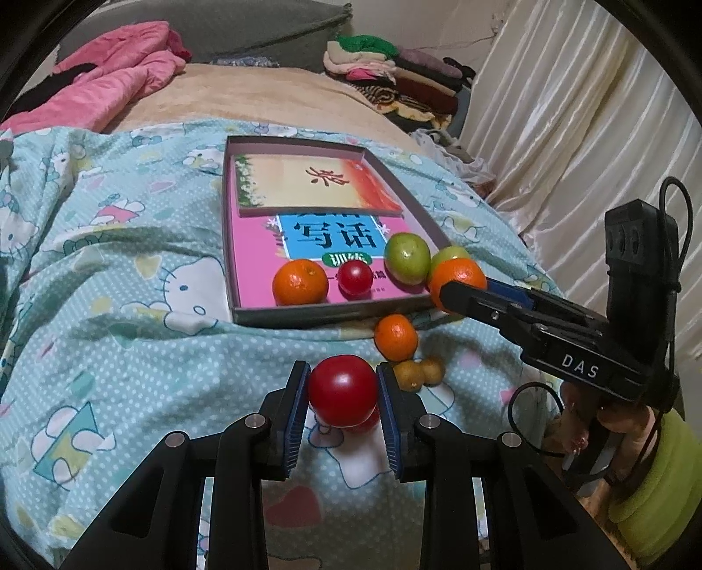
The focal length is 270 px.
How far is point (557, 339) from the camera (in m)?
0.094
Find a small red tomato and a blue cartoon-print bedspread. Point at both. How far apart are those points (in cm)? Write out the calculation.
Small red tomato: pixel (355, 275), depth ≈ 21.3 cm
Blue cartoon-print bedspread: pixel (123, 272), depth ≈ 17.3 cm
Gap across the image ≈ 19.7 cm
Depth gap = 21.3 - 17.3 = 4.0 cm
Straight-line distance = √(gap across the image² + depth gap²) = √(19.7² + 4.0²) = 20.1 cm
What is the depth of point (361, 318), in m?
0.206
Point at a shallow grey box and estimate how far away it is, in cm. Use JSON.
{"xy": [307, 315], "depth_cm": 17.8}
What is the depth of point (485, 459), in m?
0.062
